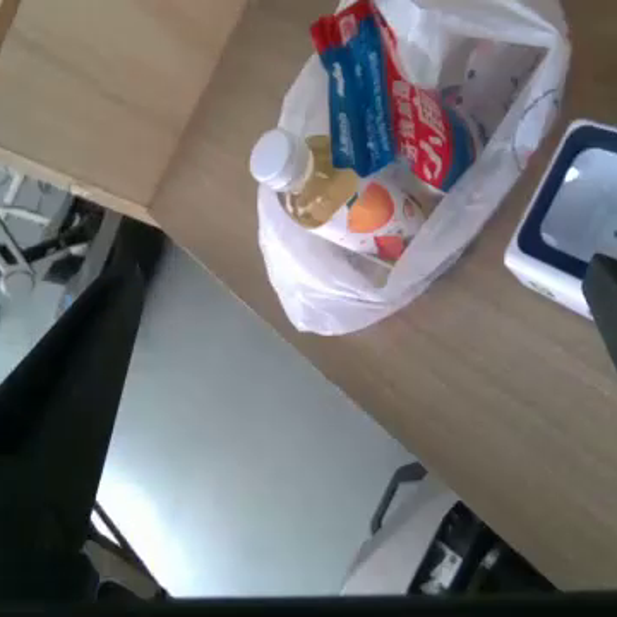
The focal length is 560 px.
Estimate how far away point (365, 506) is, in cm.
129.3
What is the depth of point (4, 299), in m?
2.77
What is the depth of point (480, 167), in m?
0.40
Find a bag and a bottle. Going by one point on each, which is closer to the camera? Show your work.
Bag: pixel (449, 50), depth ≈ 48.1 cm
Bottle: pixel (362, 213), depth ≈ 42.1 cm
Comparison: 42.1 < 48.1
Closer: bottle
